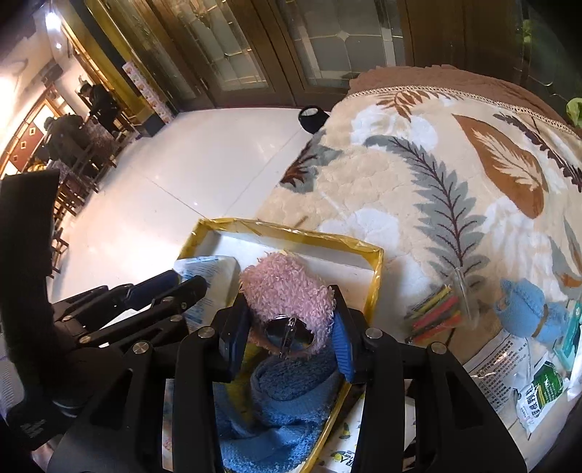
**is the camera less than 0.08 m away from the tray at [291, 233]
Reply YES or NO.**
NO

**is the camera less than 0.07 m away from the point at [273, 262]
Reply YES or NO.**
NO

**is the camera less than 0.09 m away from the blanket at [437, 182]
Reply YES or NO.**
NO

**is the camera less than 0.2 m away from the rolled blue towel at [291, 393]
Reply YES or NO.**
YES

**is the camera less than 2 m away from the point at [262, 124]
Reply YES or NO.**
YES

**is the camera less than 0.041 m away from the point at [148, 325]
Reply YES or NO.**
NO

